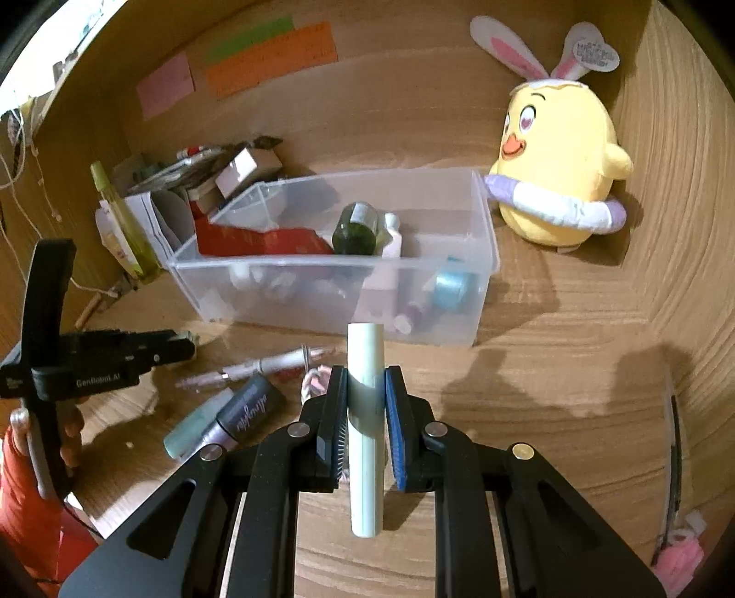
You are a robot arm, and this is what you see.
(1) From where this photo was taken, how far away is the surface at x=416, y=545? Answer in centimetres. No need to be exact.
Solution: approx. 10 cm
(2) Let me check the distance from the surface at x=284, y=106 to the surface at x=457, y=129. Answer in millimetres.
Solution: approx. 238 mm
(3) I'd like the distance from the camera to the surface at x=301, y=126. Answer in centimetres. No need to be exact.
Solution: approx. 34 cm
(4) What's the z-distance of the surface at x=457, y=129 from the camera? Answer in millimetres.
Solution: approx. 298 mm
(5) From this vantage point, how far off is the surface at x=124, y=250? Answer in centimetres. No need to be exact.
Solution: approx. 32 cm
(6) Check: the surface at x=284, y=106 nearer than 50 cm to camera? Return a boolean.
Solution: true
